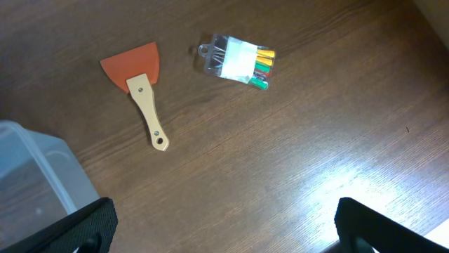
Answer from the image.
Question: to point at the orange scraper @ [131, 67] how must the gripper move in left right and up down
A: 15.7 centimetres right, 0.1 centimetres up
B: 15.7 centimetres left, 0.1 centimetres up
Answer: B

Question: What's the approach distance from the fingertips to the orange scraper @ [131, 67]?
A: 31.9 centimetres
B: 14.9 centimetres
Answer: A

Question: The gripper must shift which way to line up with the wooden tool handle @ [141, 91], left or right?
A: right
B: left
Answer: B

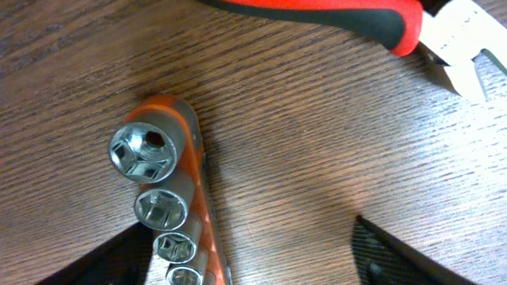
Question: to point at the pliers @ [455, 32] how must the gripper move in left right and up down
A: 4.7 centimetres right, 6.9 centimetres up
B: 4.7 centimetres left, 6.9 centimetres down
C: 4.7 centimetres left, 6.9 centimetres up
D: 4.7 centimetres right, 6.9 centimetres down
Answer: A

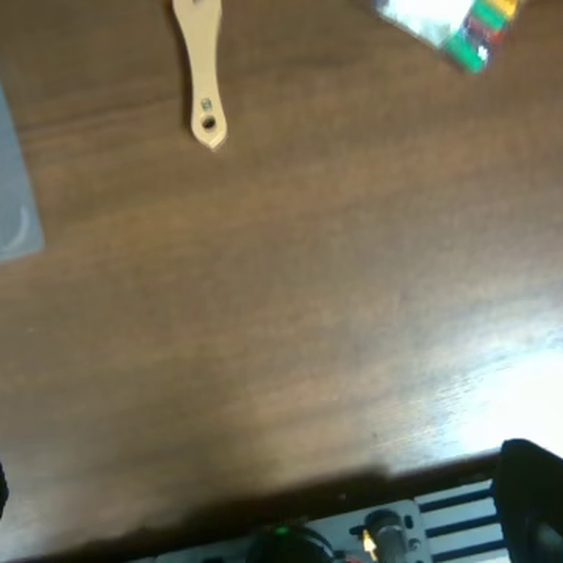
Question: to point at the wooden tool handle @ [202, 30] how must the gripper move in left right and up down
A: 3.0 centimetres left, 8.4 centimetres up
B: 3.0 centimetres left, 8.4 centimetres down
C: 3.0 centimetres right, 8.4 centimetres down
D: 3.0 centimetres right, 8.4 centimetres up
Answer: A

